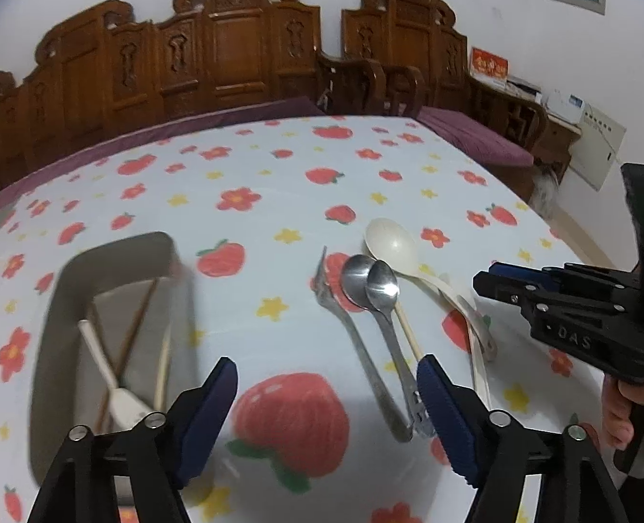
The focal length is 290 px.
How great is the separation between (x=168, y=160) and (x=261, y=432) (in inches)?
18.63

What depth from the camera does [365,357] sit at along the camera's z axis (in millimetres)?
212

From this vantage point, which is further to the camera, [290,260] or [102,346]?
[290,260]

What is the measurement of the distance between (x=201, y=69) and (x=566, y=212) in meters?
2.05

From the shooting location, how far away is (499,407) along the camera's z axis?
0.18 m

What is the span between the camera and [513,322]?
0.783 ft

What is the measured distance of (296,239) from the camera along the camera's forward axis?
30.6 cm

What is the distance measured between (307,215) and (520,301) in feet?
0.80

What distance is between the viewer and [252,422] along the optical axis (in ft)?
0.56

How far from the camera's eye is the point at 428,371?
0.344ft

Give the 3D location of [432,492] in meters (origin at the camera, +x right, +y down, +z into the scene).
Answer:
(0.072, 0.149, 0.137)

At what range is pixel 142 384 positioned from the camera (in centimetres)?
17.9

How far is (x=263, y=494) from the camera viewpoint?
0.449ft

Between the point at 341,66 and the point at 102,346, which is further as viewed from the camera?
the point at 341,66

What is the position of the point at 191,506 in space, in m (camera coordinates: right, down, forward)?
(-0.085, 0.152, 0.123)

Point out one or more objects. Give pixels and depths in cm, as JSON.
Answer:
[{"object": "metal tray", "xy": [113, 264], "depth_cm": 22.4}]

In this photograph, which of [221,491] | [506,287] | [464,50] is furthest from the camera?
[464,50]

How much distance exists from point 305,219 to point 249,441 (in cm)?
23.8
